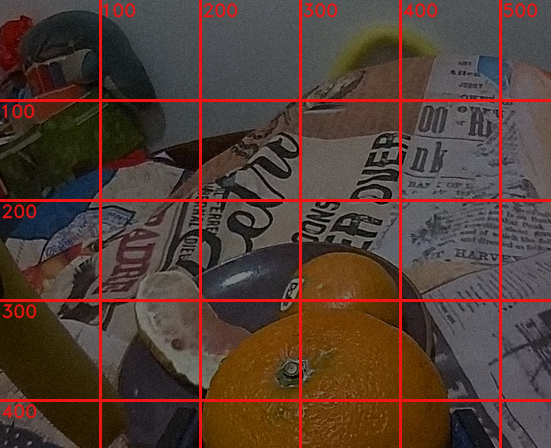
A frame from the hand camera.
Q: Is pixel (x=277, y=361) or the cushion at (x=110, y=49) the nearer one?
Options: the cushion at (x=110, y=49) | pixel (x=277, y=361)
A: pixel (x=277, y=361)
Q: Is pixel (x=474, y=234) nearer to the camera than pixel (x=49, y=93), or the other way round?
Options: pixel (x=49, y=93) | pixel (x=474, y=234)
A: pixel (x=474, y=234)
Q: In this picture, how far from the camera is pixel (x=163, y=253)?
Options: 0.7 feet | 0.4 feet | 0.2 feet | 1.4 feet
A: 1.4 feet
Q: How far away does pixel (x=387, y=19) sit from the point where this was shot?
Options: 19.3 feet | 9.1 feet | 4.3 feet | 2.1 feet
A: 4.3 feet
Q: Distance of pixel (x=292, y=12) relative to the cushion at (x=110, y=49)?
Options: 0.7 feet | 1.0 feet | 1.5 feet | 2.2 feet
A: 2.2 feet
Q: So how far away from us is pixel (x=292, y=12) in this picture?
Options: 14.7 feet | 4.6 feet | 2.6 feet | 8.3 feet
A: 4.6 feet
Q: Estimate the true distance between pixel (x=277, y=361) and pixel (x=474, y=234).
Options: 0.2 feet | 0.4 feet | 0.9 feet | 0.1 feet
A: 0.9 feet
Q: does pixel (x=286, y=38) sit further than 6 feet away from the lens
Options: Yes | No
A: No
